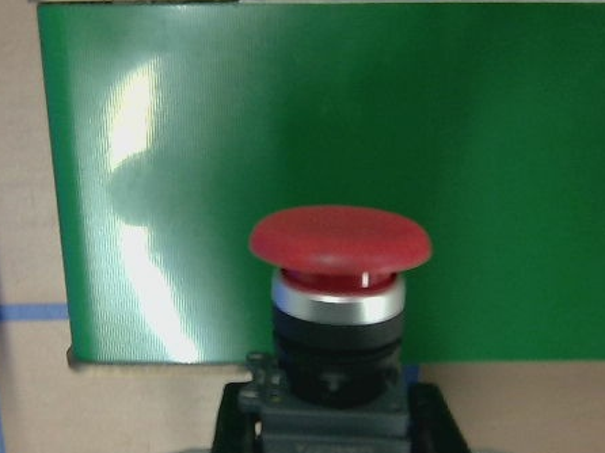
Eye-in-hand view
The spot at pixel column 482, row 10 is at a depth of 23.5 cm.
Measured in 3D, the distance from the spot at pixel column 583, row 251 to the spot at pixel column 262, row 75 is 15.1 cm.
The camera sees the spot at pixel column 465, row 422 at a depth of 36.9 cm.
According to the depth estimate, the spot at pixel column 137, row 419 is 36.5 cm from the camera.
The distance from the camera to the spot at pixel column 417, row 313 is 27.1 cm.
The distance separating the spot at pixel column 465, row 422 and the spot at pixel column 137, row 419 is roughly 18.8 cm.
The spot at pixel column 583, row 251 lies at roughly 26.4 cm from the camera.
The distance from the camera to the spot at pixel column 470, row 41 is 23.9 cm.
